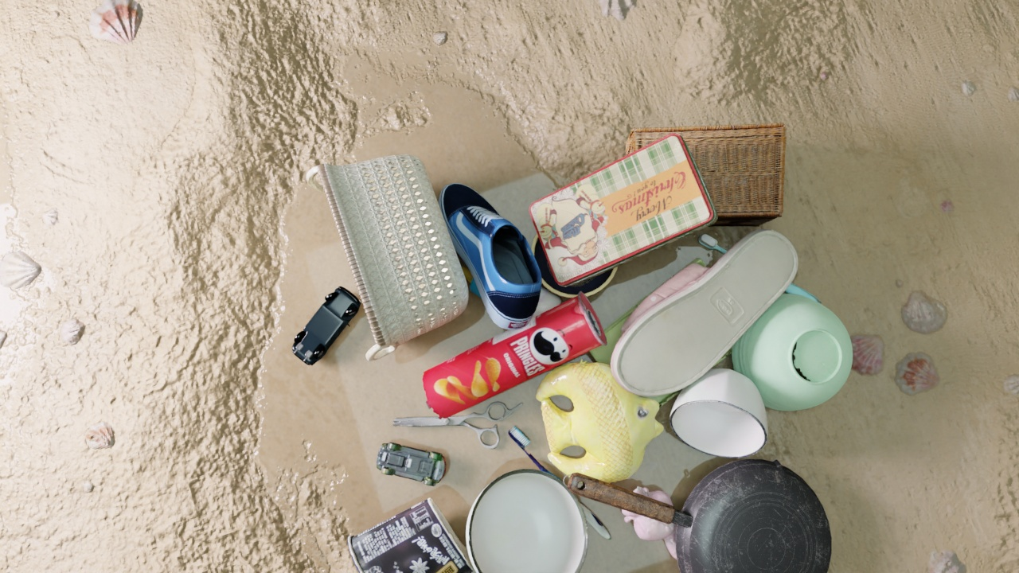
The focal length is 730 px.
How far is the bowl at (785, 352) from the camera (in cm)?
90.4
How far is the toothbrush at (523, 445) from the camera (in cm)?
94.5
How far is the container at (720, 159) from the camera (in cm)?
93.2
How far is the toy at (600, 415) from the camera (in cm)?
91.6
